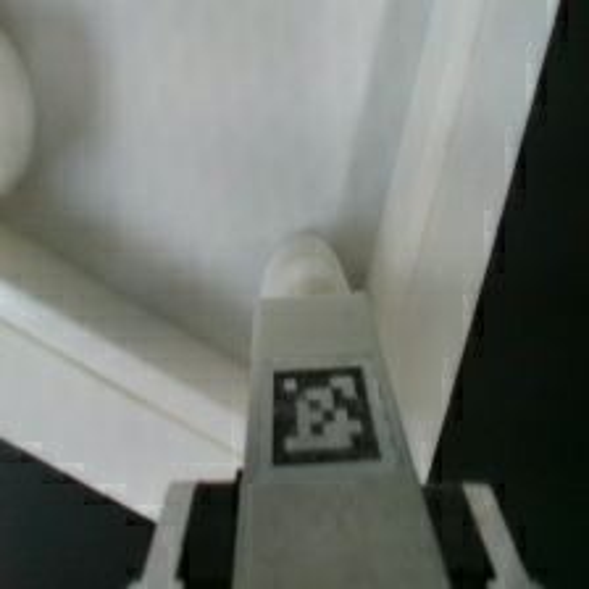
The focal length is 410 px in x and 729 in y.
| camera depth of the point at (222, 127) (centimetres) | 14.2 |
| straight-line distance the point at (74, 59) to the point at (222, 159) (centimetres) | 5.0 |
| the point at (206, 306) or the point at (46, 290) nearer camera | point at (46, 290) |
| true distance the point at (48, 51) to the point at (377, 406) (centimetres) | 12.6 |
